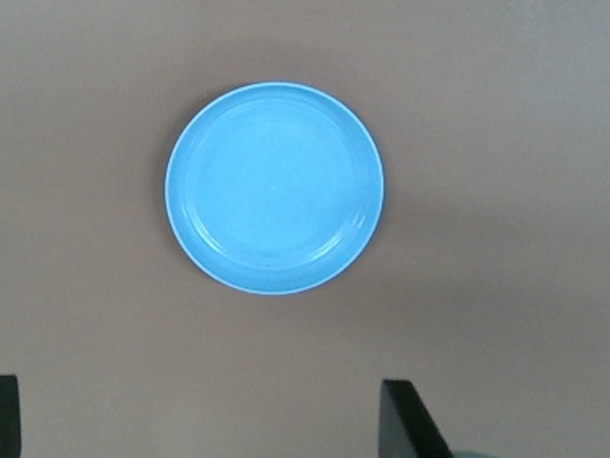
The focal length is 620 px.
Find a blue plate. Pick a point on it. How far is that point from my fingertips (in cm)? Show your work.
Where the fingertips would meet: at (205, 392), depth ≈ 16.4 cm
Blue plate: at (276, 170), depth ≈ 56.7 cm
Ahead = object depth - fingertip depth = 56.7 - 16.4 = 40.3 cm
Right of the fingertips ≈ 3.9 cm
Down from the fingertips ≈ -5.8 cm
Distance = √(ahead² + right² + down²) = √(40.3² + 3.9² + (-5.8)²) = 40.9 cm
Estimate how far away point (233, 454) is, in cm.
62.9
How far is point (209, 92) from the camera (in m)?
0.558
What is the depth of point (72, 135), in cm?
56.1
